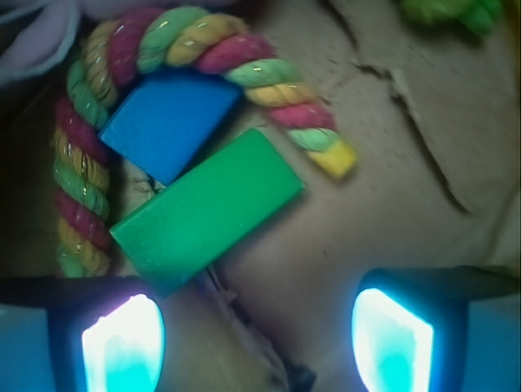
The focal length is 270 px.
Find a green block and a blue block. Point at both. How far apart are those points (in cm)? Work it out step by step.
Green block: at (189, 224), depth ~ 9.5 cm
Blue block: at (167, 118), depth ~ 9.8 cm
Offset in the image plane ~ 4.0 cm
Depth offset = 9.8 - 9.5 = 0.3 cm
Straight-line distance = sqrt(offset in the image plane**2 + depth offset**2) = sqrt(4.0**2 + 0.3**2) = 4.0 cm
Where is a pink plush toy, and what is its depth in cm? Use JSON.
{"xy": [42, 45], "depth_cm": 8.1}
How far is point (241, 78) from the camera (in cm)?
9.3
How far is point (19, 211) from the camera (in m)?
0.11
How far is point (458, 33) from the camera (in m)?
0.12
